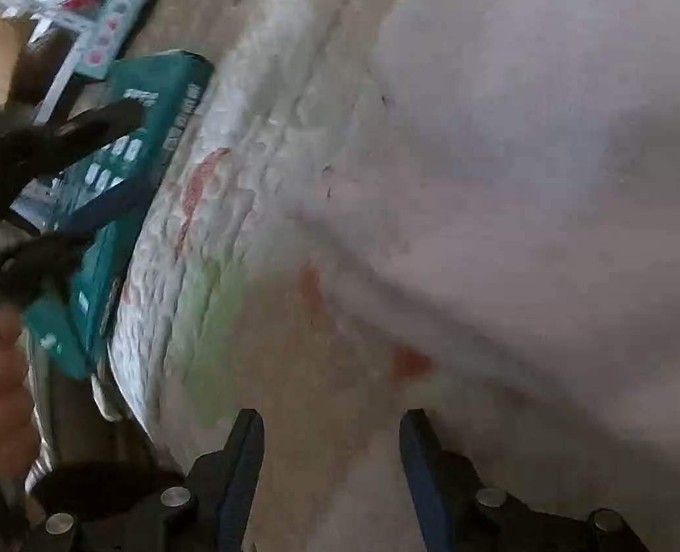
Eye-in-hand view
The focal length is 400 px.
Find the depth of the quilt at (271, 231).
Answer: about 199 mm
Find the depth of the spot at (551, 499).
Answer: about 79 mm
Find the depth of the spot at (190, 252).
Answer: about 242 mm
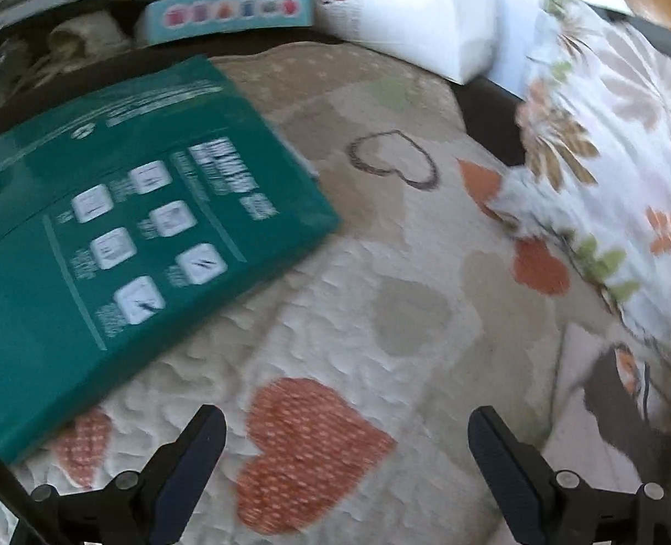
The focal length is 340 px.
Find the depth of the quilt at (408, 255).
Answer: about 274 mm
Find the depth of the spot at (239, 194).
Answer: about 202 mm
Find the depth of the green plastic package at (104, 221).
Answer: about 154 mm
